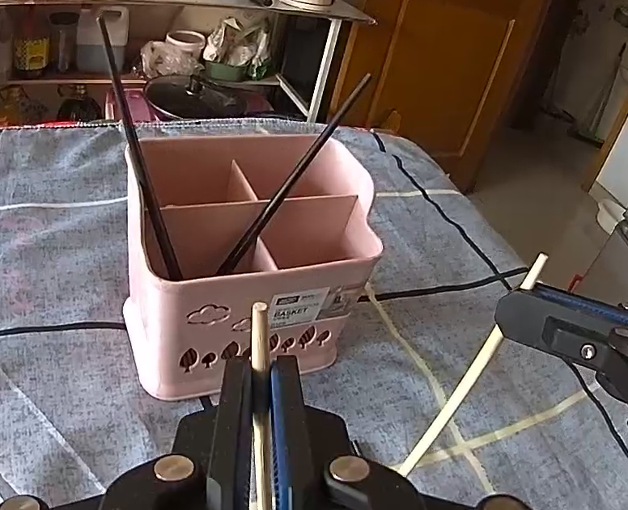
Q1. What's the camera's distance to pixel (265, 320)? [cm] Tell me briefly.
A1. The z-distance from the camera to pixel (265, 320) is 13.5cm.

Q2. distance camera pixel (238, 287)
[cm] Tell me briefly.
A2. The distance between the lens and pixel (238, 287) is 26.7cm.

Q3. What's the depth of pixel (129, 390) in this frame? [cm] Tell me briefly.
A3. The camera depth at pixel (129, 390) is 30.6cm.

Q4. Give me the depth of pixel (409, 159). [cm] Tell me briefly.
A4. Pixel (409, 159) is at a depth of 65.9cm.

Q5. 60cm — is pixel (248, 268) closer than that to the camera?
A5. Yes

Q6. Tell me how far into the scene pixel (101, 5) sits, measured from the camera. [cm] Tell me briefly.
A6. The distance between the lens and pixel (101, 5) is 124.6cm.

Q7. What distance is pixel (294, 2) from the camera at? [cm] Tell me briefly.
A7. The distance between the lens and pixel (294, 2) is 118.9cm.

